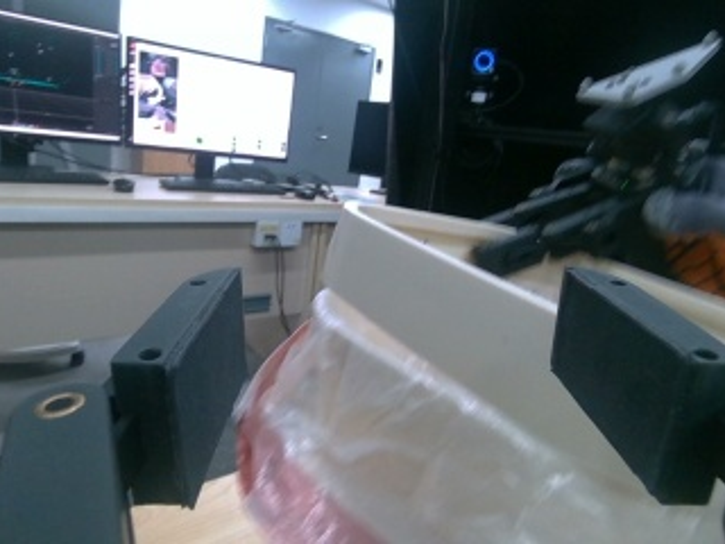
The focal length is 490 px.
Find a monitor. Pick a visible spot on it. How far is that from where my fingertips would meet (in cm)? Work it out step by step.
Where the fingertips would meet: pixel (392, 304), depth: about 11.4 cm
Monitor: pixel (209, 100), depth: about 174.3 cm
Forward = object depth - fingertip depth = 174.3 - 11.4 = 162.9 cm
Right of the fingertips: about -51.1 cm
Down from the fingertips: about -61.5 cm
Straight-line distance = sqrt(forward^2 + right^2 + down^2) = sqrt(162.9^2 + (-51.1)^2 + (-61.5)^2) = 181.5 cm
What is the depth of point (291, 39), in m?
4.64
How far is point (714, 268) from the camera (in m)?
0.30
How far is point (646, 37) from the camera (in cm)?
117.6
